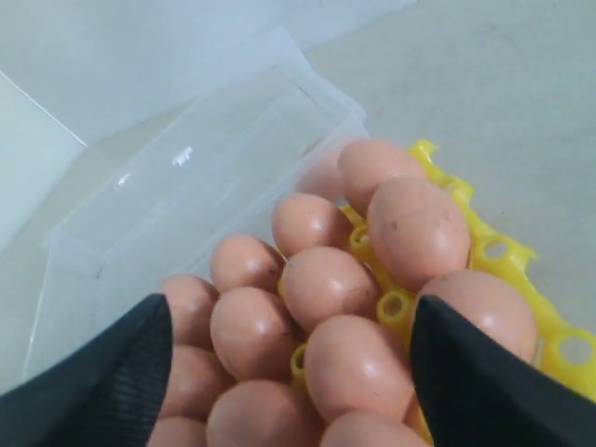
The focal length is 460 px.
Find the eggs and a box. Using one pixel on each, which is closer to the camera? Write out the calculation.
Eggs: at (321, 284), depth ≈ 21.1 cm
Box: at (186, 158), depth ≈ 53.9 cm
Comparison: 21.1 < 53.9
Closer: eggs
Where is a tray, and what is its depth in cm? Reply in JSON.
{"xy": [494, 248], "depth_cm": 19.5}
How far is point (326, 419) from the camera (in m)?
0.178
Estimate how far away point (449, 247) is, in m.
0.193
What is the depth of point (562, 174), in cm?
24.9
